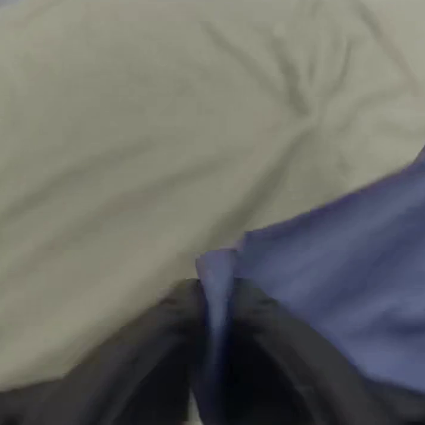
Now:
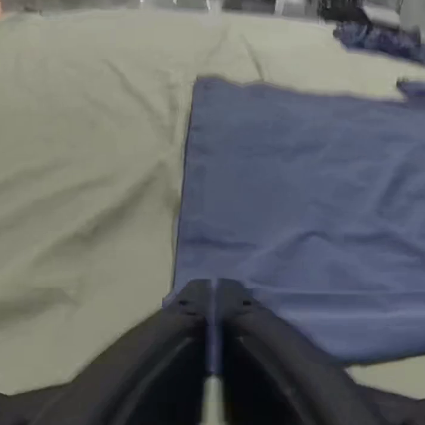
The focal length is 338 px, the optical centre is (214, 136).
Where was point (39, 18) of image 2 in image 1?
out of view
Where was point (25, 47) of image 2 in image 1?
[92, 6]
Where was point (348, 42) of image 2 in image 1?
out of view
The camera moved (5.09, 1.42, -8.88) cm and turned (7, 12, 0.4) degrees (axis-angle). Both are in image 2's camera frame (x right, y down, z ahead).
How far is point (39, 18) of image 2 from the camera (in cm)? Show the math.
Match in image 1: out of view, so can't triangulate
Estimated depth: about 94.8 cm
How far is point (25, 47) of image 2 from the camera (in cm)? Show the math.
Match in image 1: (92, 6)
Lens distortion: too large to triangulate
Estimated depth: about 69.3 cm
